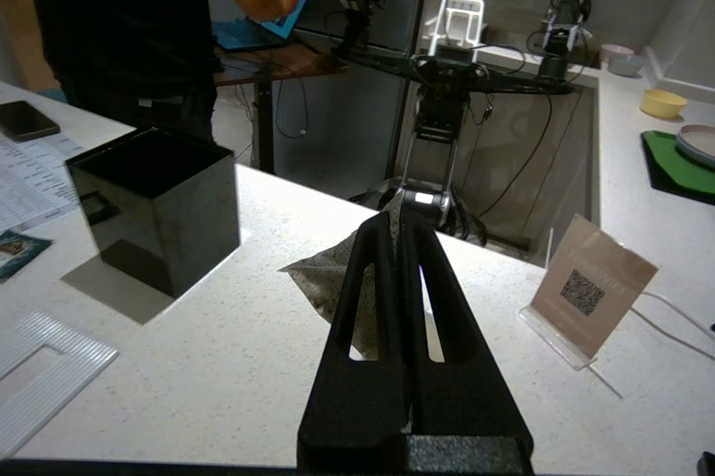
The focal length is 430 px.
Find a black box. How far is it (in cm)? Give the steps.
Location: (154, 179)
Endpoints: (138, 130), (195, 282)
Span in pixels = sqrt((195 - 138)**2 + (282 - 130)**2) = 162 px
True span ~ 20.7 cm
Distance = focal length * true span / span in pixels = 430 * 20.7 / 162 = 54.9 cm
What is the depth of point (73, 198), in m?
0.68
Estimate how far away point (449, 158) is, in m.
1.31
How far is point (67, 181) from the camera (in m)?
0.71
